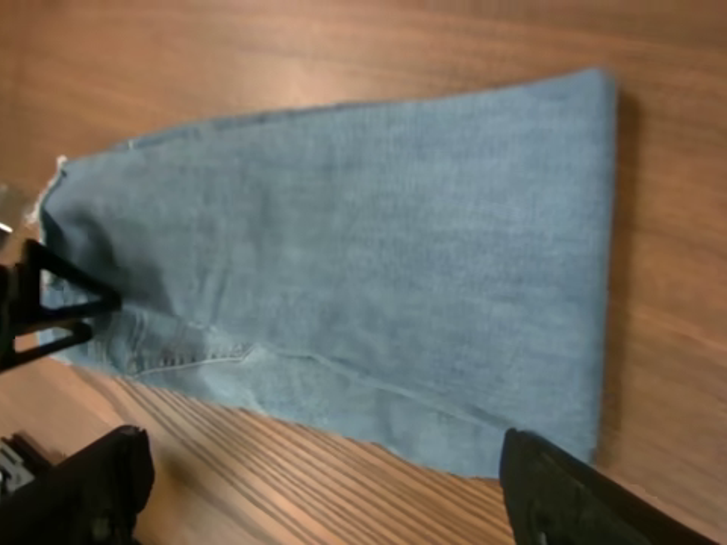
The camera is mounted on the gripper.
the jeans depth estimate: 34.2cm
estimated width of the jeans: 23.6cm
